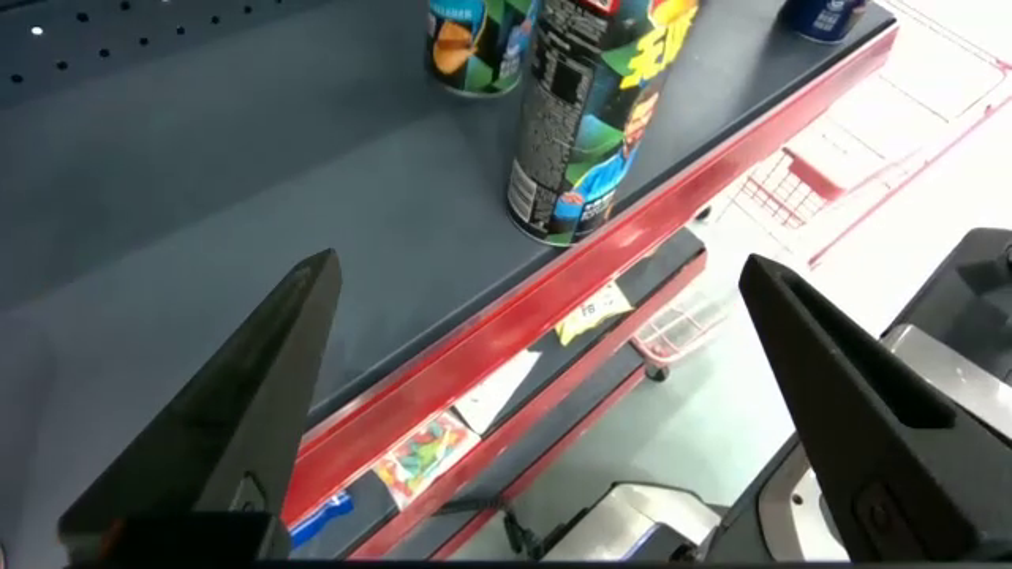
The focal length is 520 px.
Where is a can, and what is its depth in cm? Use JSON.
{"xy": [609, 41], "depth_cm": 21.2}
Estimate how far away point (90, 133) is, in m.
0.316
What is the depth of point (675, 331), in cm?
134.4
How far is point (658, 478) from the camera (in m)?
1.219
